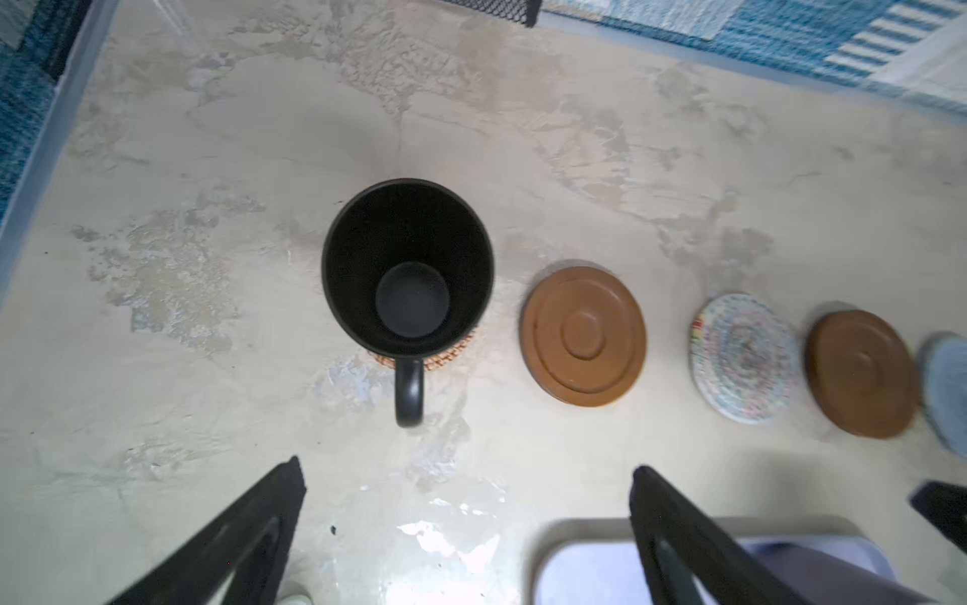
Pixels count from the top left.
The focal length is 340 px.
Question: Is the lacy coaster located at (743, 356) still farther away than 26 centimetres along the line the tool tip is pointing? Yes or no?
Answer: No

Question: Compared with the jaws, is the lacy coaster located at (743, 356) on the left or the right?
Answer: Right

